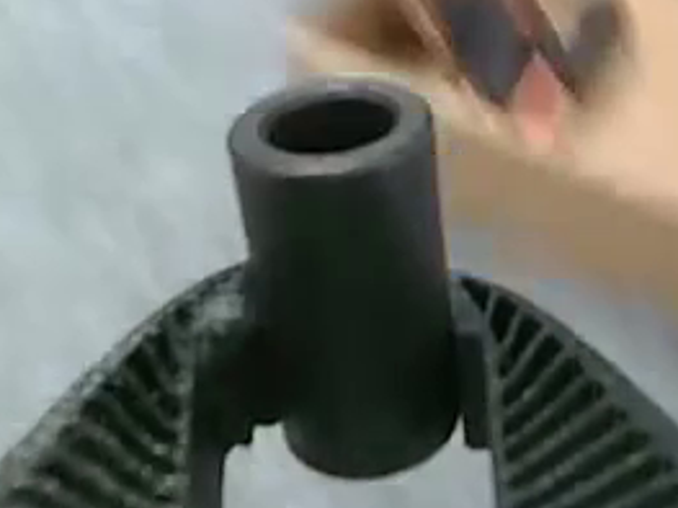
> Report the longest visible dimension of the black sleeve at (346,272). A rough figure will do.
Best guess, 4 centimetres.
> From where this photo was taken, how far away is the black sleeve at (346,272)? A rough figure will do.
Depth: 12 centimetres.
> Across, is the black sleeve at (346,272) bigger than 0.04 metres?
No
